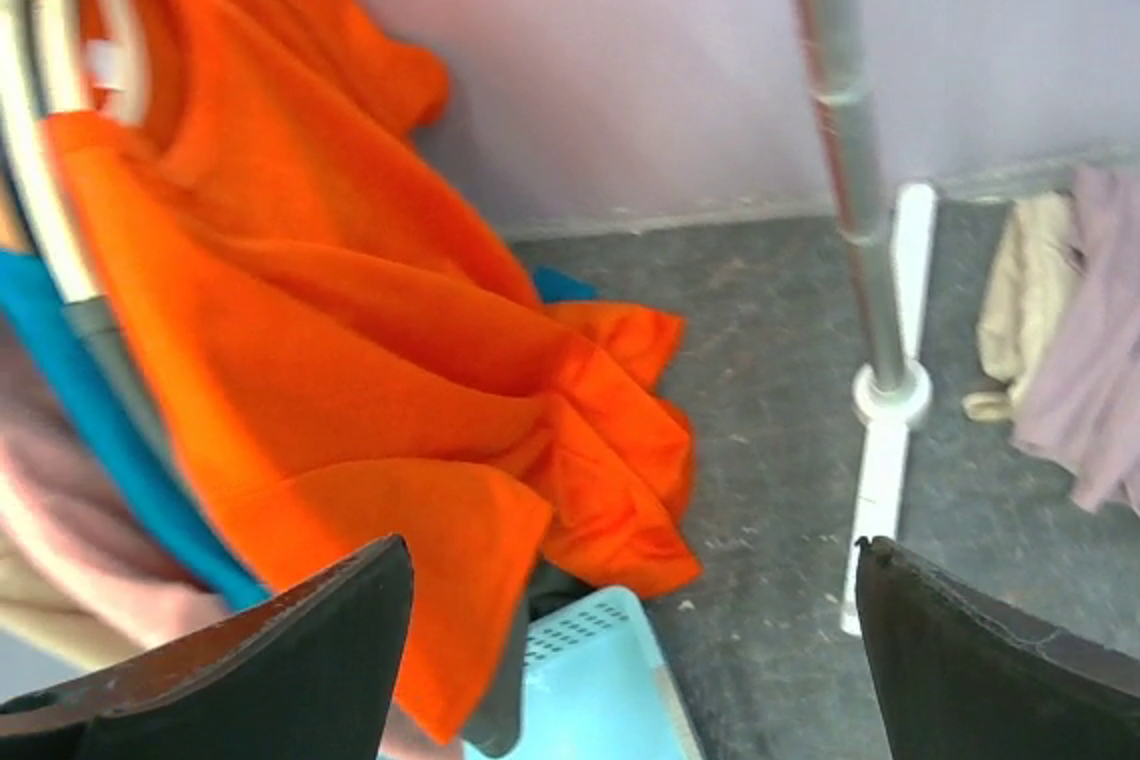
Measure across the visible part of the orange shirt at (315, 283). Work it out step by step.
Real span: about 38.7 cm
Edge pixels: (159, 114), (589, 580)
Span in the image = sqrt((589 - 159)^2 + (580 - 114)^2) = 634 px
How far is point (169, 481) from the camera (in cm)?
28.9
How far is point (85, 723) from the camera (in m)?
0.066
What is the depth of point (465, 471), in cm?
38.7
